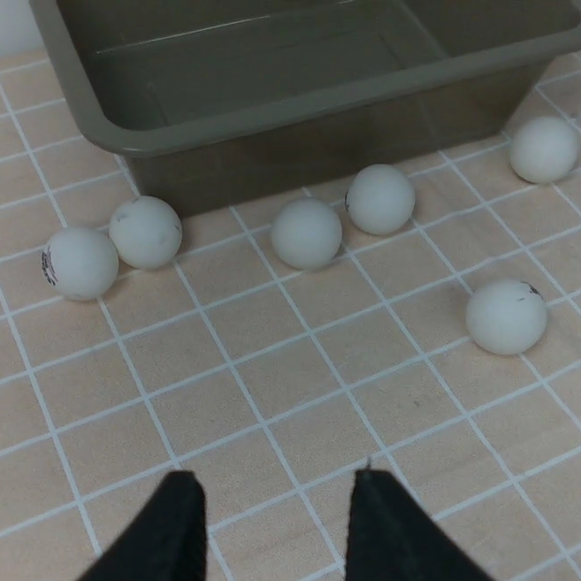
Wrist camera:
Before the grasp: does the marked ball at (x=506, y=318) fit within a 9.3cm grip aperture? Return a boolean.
true
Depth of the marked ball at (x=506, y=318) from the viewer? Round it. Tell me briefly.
The depth is 40cm.
